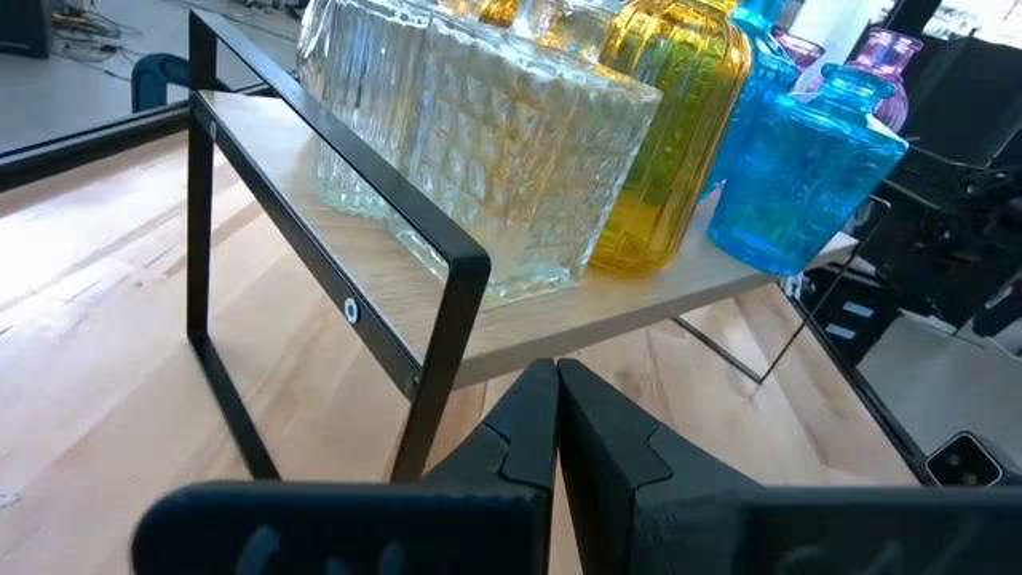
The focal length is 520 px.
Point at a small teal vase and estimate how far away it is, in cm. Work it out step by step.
Pixel: (821, 154)
Opposite edges: (755, 120), (854, 208)
Size in pixels = √((854 − 755)² + (208 − 120)²) = 132 px
Physical size ≈ 6.5 cm
Depth = focal length × physical size / size in pixels = 520 × 6.5 / 132 = 25.6 cm
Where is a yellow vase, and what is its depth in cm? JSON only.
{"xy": [676, 45], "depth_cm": 16.7}
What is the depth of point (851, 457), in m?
0.412
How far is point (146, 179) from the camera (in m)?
0.427
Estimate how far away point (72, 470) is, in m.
0.222
